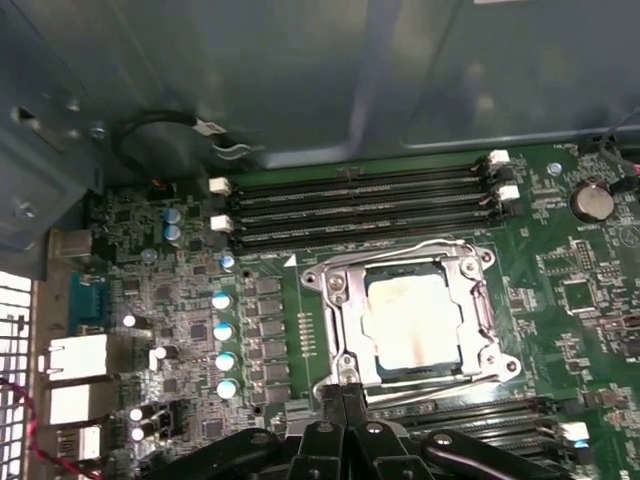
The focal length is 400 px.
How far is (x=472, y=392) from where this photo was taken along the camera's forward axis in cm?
19.2

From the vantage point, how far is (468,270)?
203 millimetres

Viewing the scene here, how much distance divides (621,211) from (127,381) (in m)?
0.28

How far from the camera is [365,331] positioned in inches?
7.63

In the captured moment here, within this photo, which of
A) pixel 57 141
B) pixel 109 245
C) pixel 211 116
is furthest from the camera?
pixel 109 245

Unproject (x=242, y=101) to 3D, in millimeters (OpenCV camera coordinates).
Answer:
(-32, -61, 166)

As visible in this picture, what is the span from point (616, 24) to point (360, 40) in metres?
0.10

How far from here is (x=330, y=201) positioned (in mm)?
214

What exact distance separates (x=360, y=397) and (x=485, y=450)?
0.157 feet

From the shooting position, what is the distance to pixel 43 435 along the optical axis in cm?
15.9

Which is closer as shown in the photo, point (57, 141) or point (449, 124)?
point (57, 141)

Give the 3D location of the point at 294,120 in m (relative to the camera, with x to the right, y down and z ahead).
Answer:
(-0.011, -0.058, 0.185)

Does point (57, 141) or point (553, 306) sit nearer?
point (57, 141)

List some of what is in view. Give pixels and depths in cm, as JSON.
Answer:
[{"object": "motherboard", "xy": [560, 301], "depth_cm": 20.7}]

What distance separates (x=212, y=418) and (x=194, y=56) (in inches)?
6.16

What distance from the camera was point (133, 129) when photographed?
0.16 metres

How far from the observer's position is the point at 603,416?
0.631 ft

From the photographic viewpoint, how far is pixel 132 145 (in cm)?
17.9
